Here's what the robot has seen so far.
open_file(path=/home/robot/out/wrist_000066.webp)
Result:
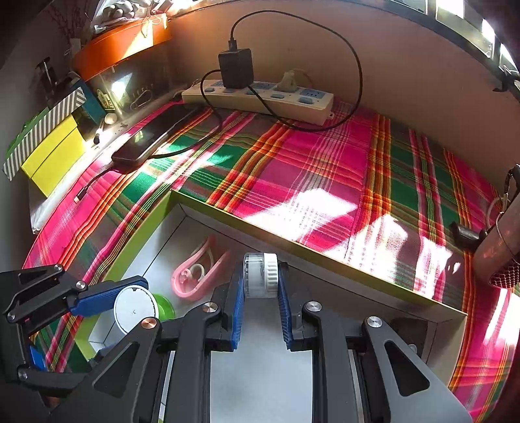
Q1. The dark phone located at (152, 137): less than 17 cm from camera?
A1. No

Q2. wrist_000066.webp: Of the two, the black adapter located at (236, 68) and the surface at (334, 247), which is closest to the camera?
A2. surface at (334, 247)

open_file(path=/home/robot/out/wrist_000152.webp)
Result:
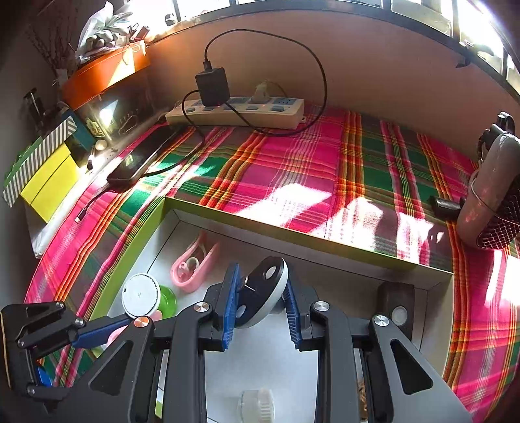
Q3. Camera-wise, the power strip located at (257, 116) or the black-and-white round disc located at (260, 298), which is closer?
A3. black-and-white round disc

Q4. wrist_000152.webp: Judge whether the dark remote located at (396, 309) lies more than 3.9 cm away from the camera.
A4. Yes

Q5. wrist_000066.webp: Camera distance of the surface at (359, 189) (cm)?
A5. 17.6

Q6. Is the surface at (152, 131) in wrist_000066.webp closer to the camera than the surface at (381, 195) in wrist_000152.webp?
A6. No

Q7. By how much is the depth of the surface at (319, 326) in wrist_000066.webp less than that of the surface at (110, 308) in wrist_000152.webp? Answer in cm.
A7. 5.0

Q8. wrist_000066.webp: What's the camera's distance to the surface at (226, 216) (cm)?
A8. 12.7

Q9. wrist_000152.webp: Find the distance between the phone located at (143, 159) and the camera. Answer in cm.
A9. 25.2

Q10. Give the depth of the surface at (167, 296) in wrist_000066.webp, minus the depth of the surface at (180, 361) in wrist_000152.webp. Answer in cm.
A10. 8.2

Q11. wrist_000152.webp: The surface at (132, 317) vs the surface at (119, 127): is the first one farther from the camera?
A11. No

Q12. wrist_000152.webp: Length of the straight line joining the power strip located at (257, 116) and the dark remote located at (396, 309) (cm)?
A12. 28.8

